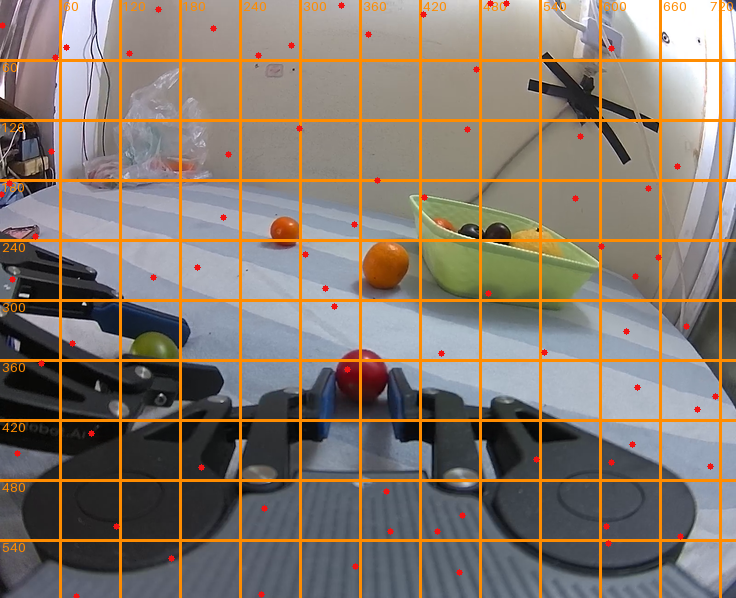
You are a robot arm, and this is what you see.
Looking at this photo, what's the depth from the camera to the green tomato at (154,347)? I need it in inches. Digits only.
5.5

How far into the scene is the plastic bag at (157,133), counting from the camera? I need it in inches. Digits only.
20.6

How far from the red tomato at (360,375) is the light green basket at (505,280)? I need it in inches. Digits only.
6.6

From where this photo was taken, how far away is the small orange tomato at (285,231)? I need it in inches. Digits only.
12.2

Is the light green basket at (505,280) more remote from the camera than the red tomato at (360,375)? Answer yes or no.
yes

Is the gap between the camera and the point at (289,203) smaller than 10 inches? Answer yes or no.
no

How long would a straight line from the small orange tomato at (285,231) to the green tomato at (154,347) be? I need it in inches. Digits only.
7.5

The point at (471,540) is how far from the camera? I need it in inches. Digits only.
1.5

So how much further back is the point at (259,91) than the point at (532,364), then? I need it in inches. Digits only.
12.1

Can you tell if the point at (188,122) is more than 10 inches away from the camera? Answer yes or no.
yes

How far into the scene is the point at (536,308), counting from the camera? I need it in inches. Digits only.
10.9

